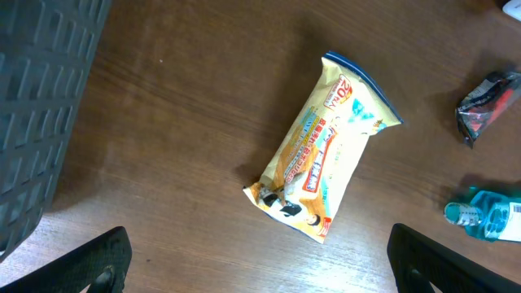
**Question:** If the gripper's lateral error is its position minus the blue bottle seen at x=489, y=216's, with rightward positive in the camera view, is that error negative or positive?
**Answer:** Negative

**Question:** To bring the blue bottle seen at x=489, y=216 to the middle of the view, should the image content be dragged right or left?
**Answer:** Left

**Question:** In a left-to-right scan of the image, is the packet seen at x=348, y=111 met after or before the midpoint?
**Answer:** After

